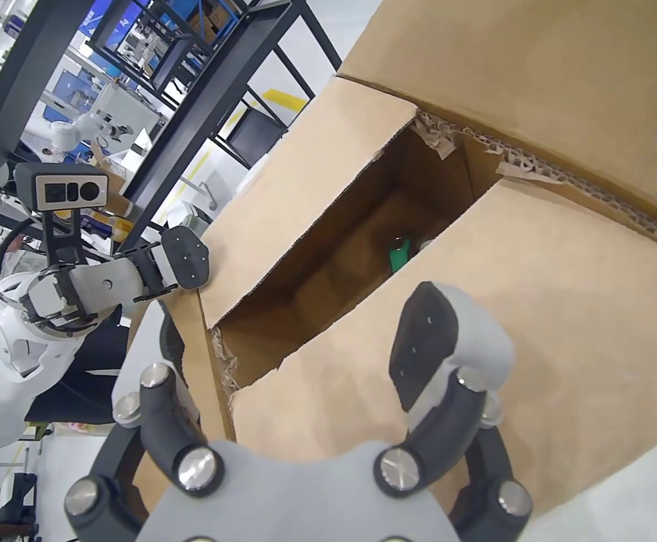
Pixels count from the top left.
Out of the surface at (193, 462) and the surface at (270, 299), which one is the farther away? the surface at (270, 299)
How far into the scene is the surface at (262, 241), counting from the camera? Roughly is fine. 224 mm
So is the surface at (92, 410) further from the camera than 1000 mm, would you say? no
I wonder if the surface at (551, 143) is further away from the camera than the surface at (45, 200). no
